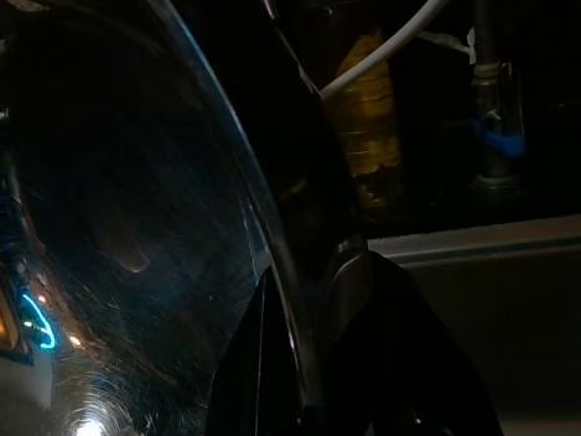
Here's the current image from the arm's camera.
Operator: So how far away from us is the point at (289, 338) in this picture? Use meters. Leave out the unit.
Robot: 0.072
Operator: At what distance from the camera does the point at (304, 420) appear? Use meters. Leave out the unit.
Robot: 0.068
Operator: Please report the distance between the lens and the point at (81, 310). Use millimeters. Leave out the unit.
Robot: 147
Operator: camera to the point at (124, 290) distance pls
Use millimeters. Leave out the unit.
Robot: 136
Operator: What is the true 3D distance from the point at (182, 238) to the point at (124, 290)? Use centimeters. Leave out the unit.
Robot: 3.2
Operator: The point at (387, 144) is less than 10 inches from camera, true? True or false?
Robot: false
